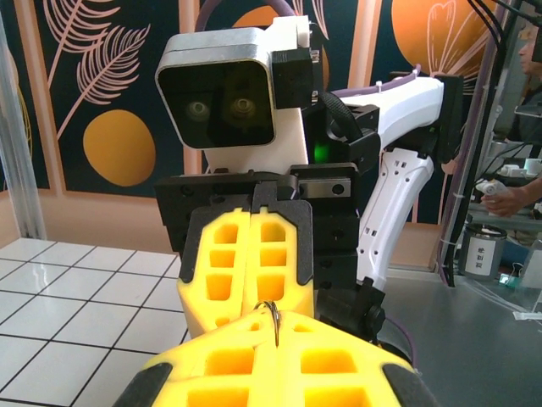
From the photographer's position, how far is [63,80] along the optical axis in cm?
74.0

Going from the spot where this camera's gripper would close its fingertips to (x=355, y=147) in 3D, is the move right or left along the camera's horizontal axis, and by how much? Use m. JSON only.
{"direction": "right", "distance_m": 0.066}

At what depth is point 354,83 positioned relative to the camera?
0.671m

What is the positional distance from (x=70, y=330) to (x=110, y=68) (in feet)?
1.745

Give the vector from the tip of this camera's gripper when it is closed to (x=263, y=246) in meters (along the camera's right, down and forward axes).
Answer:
(-0.004, -0.018, 0.037)

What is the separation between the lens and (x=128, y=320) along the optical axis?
0.567 meters

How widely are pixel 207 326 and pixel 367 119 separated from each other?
23.5cm

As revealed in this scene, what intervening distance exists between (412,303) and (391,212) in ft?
0.974

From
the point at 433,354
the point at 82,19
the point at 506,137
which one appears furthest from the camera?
the point at 82,19

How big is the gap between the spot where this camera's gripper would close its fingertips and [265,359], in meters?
0.028

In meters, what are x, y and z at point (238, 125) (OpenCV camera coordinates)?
(-0.013, -0.034, 0.143)

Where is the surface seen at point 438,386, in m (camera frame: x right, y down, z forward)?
(0.243, 0.259, 0.476)

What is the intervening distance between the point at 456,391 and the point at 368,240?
253mm

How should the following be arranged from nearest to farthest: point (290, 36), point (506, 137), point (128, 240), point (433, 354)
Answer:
point (290, 36) → point (433, 354) → point (506, 137) → point (128, 240)

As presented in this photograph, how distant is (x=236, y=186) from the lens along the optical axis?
0.161 metres

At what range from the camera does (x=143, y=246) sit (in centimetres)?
84.9

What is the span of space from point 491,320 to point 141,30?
0.894m

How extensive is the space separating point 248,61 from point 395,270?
0.729 metres

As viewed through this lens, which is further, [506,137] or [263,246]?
[506,137]

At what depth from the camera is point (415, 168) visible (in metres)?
0.452

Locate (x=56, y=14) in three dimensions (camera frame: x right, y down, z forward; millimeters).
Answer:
(-448, -400, 698)

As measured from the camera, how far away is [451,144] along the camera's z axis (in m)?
0.456

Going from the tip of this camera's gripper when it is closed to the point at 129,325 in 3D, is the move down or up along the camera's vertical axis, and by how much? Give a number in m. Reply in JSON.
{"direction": "down", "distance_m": 0.166}

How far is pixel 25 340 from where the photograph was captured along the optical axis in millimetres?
512

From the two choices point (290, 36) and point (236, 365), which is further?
point (290, 36)

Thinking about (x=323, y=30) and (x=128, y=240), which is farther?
(x=128, y=240)

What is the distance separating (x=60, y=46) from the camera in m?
0.717
